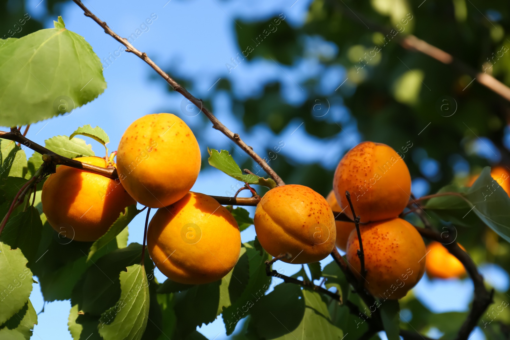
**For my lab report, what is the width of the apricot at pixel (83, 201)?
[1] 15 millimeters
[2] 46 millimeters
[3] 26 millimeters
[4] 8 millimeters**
2

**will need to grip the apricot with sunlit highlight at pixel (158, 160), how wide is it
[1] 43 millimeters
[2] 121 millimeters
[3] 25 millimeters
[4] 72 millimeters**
1

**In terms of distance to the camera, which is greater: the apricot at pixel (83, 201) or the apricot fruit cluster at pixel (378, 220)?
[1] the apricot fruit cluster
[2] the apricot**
1

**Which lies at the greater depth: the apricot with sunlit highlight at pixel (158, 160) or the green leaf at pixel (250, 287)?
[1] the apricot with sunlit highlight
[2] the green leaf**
2

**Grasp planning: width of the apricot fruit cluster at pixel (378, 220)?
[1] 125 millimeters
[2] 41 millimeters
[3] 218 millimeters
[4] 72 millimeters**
2

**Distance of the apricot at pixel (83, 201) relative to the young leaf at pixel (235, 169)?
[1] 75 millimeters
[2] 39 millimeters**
1

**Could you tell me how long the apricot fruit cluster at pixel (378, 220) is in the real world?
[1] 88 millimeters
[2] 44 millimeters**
1

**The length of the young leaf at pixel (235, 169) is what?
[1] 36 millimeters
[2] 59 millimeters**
1

